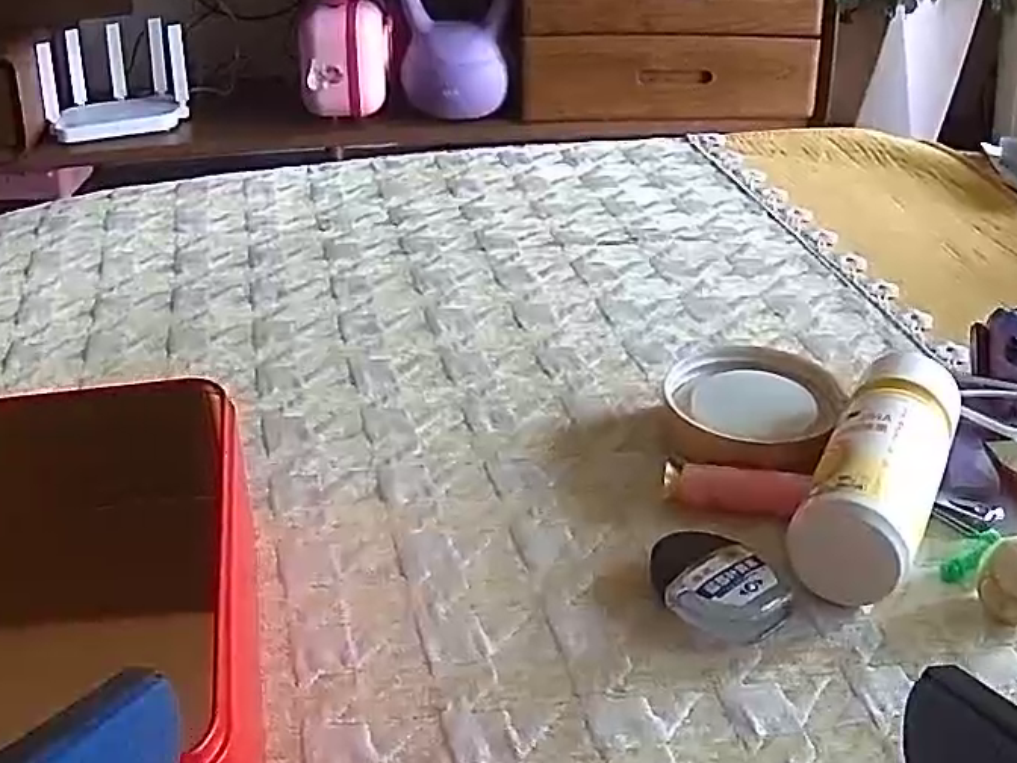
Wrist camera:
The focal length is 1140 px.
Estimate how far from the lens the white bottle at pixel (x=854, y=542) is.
363 mm
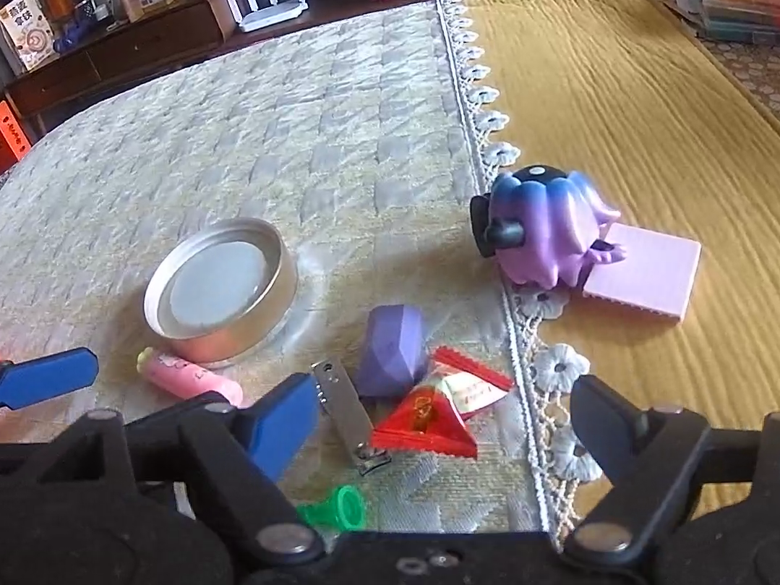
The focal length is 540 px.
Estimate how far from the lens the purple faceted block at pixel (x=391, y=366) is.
192 mm
